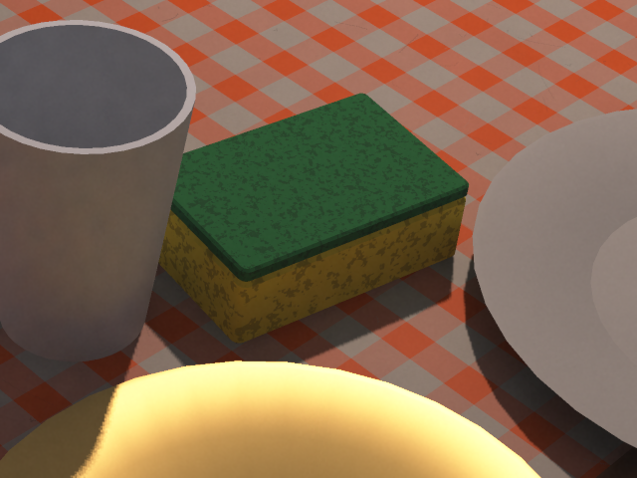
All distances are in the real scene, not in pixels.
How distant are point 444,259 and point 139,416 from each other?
154mm

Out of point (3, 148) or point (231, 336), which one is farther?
point (231, 336)

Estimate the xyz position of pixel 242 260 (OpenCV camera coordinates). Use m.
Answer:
(-0.026, 0.007, 0.651)

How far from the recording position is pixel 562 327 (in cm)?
68.1

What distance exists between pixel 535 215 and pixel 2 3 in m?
0.26

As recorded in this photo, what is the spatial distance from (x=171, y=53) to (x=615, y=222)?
0.683 feet

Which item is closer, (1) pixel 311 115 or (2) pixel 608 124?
(1) pixel 311 115

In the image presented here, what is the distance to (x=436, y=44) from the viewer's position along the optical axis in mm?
835

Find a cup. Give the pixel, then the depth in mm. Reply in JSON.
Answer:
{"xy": [86, 198], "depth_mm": 597}

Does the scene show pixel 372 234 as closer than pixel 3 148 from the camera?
No

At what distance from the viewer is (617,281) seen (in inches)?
28.15

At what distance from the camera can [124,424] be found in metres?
0.61

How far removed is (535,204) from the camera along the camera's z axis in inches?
28.79

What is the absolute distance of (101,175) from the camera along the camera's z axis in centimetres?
59.1

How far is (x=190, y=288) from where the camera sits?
68.2cm

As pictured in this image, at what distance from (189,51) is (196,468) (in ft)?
0.82

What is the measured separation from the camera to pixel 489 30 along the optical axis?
2.785 ft

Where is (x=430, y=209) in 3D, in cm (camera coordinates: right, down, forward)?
(4.1, -1.1, 69.2)
